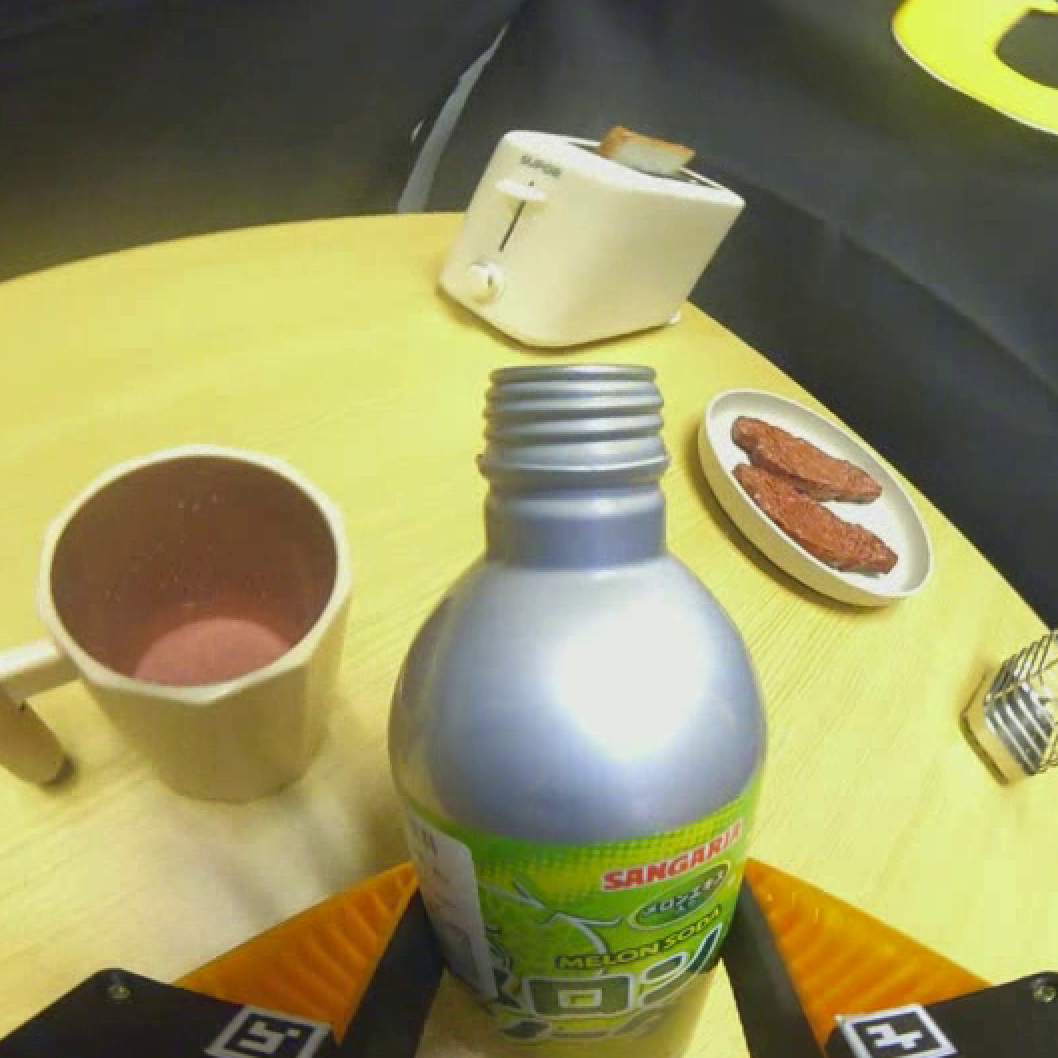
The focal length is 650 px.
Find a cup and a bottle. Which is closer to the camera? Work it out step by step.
Cup: at (199, 621), depth ~ 19.5 cm
Bottle: at (581, 731), depth ~ 8.2 cm
Comparison: 8.2 < 19.5
Closer: bottle
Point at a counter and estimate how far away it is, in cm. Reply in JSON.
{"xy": [247, 331], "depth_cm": 36.0}
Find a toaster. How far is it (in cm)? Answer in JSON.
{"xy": [585, 235], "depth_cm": 33.7}
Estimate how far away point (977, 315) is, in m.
0.47
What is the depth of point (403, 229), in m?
0.54
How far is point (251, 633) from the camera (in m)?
0.20
